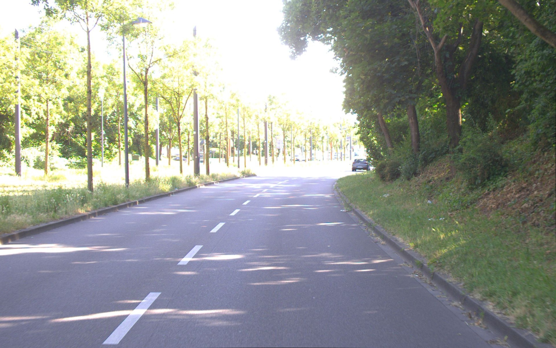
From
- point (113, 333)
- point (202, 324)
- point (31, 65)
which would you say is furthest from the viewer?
point (31, 65)

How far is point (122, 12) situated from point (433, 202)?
1092 centimetres

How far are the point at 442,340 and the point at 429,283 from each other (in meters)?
3.88

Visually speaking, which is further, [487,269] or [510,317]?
[487,269]

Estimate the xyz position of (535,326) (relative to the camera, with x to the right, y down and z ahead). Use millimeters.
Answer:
(2098, 1249, 8018)

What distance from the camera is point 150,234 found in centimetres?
1931

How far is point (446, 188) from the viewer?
24148 mm

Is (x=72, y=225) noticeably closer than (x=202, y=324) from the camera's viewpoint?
No

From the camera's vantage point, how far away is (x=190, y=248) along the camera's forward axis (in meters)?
16.6

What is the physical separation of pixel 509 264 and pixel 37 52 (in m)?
42.0

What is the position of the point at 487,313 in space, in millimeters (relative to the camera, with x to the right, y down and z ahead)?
(1946, 1309, 9149)

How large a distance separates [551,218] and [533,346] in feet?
22.0

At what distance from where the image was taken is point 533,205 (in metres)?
15.9

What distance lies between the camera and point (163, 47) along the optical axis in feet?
136

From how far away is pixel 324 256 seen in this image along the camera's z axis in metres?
15.5

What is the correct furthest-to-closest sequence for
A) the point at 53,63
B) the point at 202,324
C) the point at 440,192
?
the point at 53,63 > the point at 440,192 > the point at 202,324

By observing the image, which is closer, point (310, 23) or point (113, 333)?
point (113, 333)

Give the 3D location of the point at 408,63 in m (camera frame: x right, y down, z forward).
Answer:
(3.29, -2.64, 24.66)

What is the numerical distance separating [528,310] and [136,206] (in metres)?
21.7

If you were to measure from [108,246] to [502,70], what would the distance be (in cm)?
1365

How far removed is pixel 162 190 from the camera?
119 ft

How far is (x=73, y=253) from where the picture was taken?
51.2ft

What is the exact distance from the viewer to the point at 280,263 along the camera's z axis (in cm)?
1451
